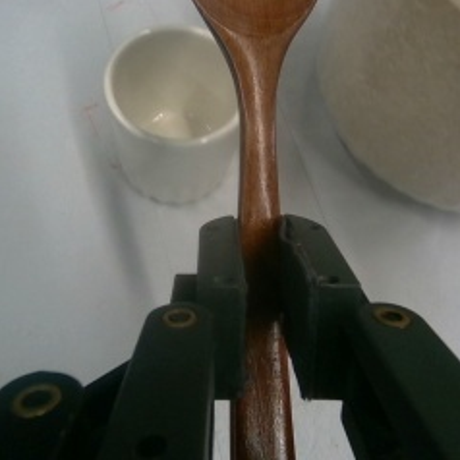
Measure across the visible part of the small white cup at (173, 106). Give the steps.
Real span ≈ 8.5 cm
Edge pixels: (158, 27), (191, 200)
Span in the image = √((191 − 158)² + (200 − 27)²) = 176 px
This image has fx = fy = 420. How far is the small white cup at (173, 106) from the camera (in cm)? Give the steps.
Distance from the camera = focal length × real span / span in the image = 420 × 8.5 / 176 = 20.3 cm
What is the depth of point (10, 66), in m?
0.250
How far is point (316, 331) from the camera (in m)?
0.073
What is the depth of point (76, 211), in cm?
22.6
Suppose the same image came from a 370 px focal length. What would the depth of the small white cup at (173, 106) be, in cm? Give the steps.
Distance from the camera = focal length × real span / span in the image = 370 × 8.5 / 176 = 17.9 cm
